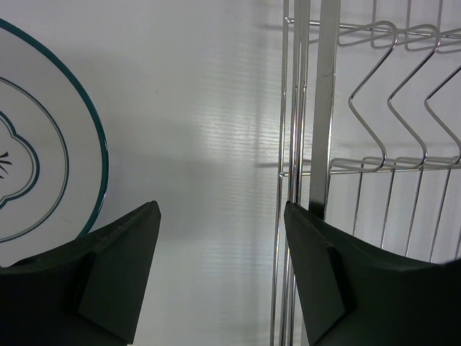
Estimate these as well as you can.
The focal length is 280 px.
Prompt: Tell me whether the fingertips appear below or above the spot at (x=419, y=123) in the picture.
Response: The fingertips appear below the spot at (x=419, y=123) in the picture.

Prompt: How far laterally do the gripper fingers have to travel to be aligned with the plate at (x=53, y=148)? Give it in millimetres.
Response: It's 119 millimetres to the left.

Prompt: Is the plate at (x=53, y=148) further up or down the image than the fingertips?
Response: The plate at (x=53, y=148) is further up in the image.

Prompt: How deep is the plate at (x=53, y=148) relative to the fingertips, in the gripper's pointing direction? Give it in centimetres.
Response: 5.9 centimetres in the pointing direction.

